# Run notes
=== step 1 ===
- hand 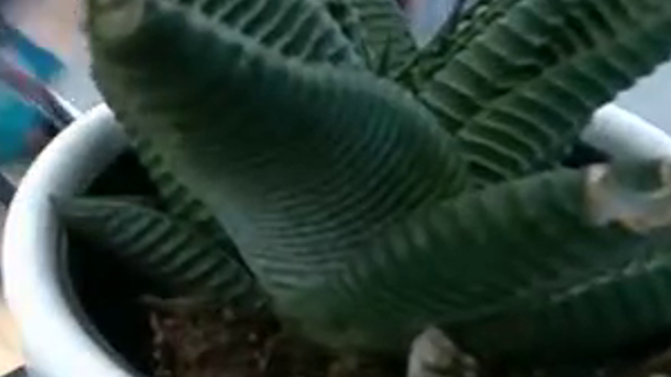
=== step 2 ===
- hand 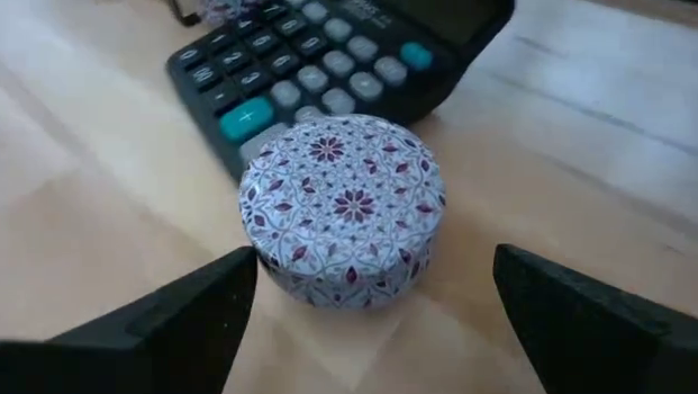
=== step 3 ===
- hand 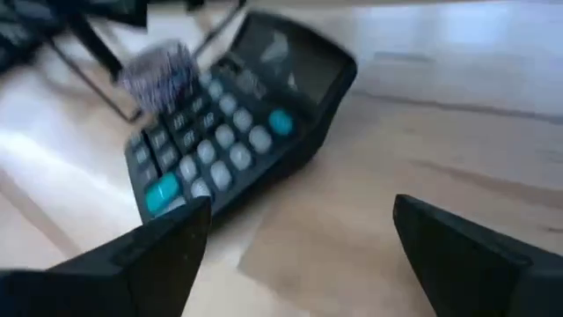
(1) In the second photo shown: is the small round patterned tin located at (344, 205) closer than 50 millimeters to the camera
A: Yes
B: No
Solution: B
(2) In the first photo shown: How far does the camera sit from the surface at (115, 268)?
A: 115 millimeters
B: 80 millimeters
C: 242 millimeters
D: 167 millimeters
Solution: B
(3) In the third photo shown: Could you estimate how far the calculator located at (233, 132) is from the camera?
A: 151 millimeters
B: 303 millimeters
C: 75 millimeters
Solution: A
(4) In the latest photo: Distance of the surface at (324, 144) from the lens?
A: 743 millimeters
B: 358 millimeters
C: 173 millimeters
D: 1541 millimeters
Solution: C
